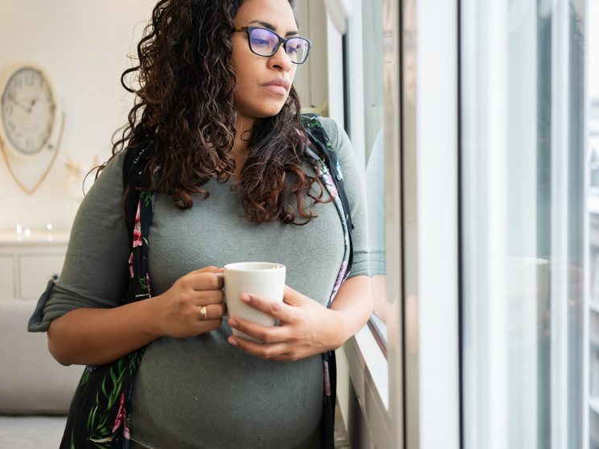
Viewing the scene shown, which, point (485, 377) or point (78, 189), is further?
point (78, 189)

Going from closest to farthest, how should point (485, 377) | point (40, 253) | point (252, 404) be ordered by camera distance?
1. point (485, 377)
2. point (252, 404)
3. point (40, 253)

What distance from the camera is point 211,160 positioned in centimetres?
89

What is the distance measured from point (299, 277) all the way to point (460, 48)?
1.52 ft

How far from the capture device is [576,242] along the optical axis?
0.38 metres

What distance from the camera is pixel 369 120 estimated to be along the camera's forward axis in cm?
141

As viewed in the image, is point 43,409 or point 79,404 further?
point 43,409

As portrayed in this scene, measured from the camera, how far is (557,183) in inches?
16.2

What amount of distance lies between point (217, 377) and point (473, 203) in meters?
0.52

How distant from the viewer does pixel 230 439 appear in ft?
2.75

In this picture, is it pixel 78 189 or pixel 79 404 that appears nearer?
pixel 79 404

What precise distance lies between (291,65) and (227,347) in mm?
498

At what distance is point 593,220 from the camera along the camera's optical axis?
1.16 feet

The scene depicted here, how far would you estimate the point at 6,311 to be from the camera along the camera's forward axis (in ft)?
5.87

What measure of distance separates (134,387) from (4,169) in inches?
126

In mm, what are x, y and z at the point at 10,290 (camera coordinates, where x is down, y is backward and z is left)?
(381, -3041, 1677)

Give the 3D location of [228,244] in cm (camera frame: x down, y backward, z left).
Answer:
(3, -87, 12)

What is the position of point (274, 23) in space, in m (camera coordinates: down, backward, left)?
(-0.36, -0.91, 0.04)

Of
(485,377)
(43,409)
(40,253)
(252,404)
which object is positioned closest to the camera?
(485,377)

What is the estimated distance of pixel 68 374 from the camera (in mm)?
1697

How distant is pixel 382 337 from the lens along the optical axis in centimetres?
106

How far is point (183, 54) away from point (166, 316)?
0.48m

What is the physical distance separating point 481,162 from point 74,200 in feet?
11.2
